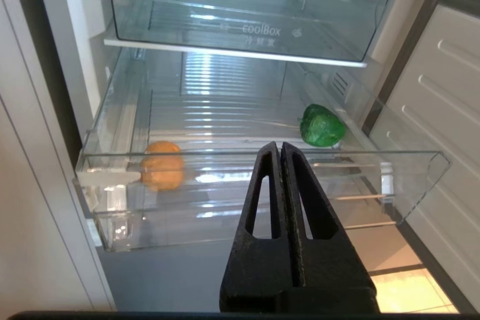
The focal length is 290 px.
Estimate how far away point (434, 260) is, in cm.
44.0
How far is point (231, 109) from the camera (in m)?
0.651
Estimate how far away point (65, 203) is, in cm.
63.7
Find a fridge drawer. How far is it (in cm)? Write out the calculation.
Pixel: (314, 31)
Endpoints: (113, 33), (374, 33)
Size in the image = 374 - 113 = 261 px
True size ~ 44.1 cm
Distance = focal length * true size / size in the image = 290 * 44.1 / 261 = 49.0 cm
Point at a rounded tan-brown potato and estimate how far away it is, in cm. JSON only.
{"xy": [162, 167], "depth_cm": 29.3}
